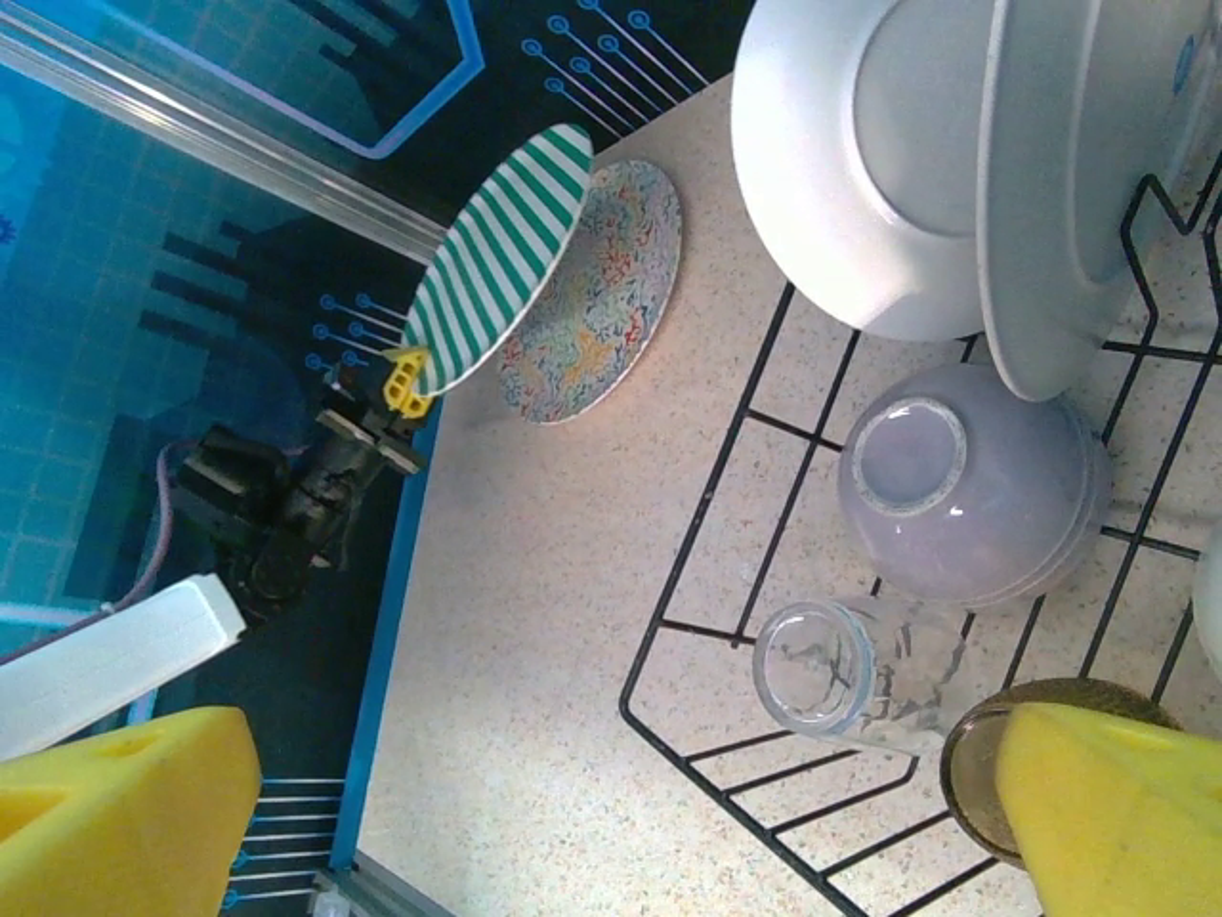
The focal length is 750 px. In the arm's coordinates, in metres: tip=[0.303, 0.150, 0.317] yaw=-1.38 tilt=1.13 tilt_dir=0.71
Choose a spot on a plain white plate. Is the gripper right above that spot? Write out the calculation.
Plain white plate: at (1096, 85)
Going straight down, the gripper lands at: (1208, 789)
Gap right in the image ≈ 0.061 m (as if seen from straight overhead; perspective puts the point's pixel left of the landing spot)
Gap up in the image ≈ 0.177 m
Image right, in the arm's axes = (cos(yaw), sin(yaw)) = (cos(-1.38), sin(-1.38)) = (0.190, -0.982)
Image up, in the arm's axes = (-sin(yaw), cos(yaw)) = (0.982, 0.190)
Move = gap right · image right + gap up · image up = 0.061 · (0.190, -0.982) + 0.177 · (0.982, 0.190) = (0.185, -0.026) m
Target = tip + move = (0.303, 0.150) + (0.185, -0.026) = (0.488, 0.124) m
Length of the move = √(0.185² + (-0.026)²) = 0.187 m
Lined up (within 0.02 m)? 0.187 ≥ 0.02, so no
